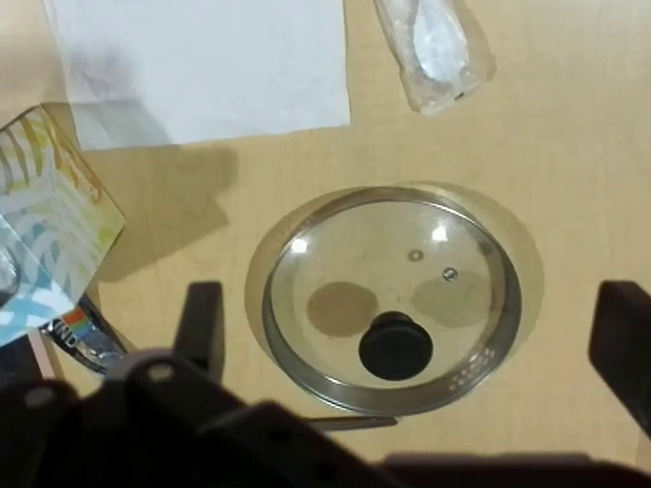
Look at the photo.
At which pixel can you see a plastic-wrapped utensil, and how far away, in centimeters?
column 424, row 8, 46 centimeters

From the camera, how far is the surface at column 104, row 93 in centimeters? A rough figure will do. Reply in plain English.
Roughly 50 centimeters.

How much distance separates the camera from the surface at column 274, row 171 in centimeters? A rough figure will do. Reply in plain English.
The camera is 53 centimeters from the surface at column 274, row 171.

